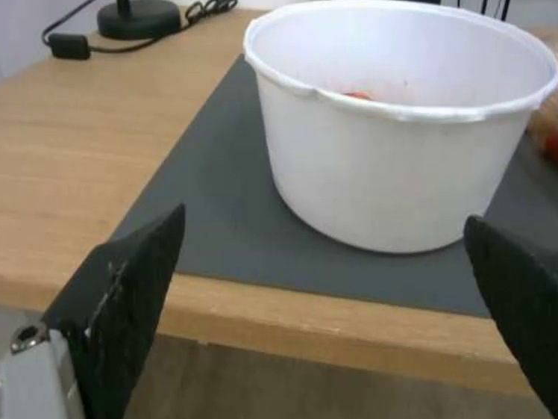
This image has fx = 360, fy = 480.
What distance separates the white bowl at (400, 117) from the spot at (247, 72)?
~36.3 centimetres
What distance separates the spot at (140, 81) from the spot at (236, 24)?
~26.9 centimetres
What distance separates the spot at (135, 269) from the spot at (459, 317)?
~19.8 centimetres
